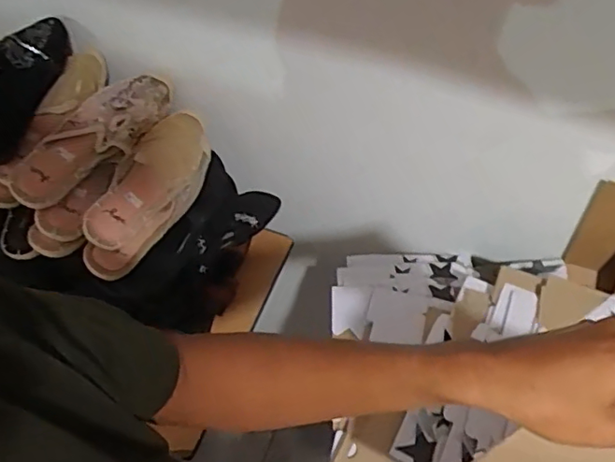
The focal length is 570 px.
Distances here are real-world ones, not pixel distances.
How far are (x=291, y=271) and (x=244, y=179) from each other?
0.235 meters

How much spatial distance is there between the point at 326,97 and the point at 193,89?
214 millimetres

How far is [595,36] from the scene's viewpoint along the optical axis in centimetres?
58.4

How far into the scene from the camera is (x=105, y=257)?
73.7 cm

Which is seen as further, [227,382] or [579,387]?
[227,382]

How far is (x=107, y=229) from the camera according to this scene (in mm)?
736

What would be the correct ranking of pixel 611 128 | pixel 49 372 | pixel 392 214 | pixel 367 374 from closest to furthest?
pixel 49 372
pixel 367 374
pixel 611 128
pixel 392 214

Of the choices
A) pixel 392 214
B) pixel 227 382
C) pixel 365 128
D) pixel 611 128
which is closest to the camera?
pixel 227 382

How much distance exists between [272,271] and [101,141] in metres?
0.381

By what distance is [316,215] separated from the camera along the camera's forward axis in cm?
104.0

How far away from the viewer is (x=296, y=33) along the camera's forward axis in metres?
0.716

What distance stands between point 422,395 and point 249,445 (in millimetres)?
1348

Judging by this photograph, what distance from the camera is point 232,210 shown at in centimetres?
96.1

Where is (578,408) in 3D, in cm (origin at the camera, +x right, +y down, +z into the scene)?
(15.2, 10.0, 31.8)

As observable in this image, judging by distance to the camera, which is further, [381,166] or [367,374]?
[381,166]

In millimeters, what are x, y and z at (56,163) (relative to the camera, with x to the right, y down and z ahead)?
(-331, -89, 745)

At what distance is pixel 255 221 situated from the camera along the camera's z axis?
93.7 cm

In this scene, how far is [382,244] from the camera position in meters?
1.025

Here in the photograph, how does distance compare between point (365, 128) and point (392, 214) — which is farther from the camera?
point (392, 214)

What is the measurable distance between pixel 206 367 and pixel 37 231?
427 millimetres

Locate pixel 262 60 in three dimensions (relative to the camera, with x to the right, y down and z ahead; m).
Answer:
(-0.063, -0.237, 0.786)

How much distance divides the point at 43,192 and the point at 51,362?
487 mm

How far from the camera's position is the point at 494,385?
1.086 ft
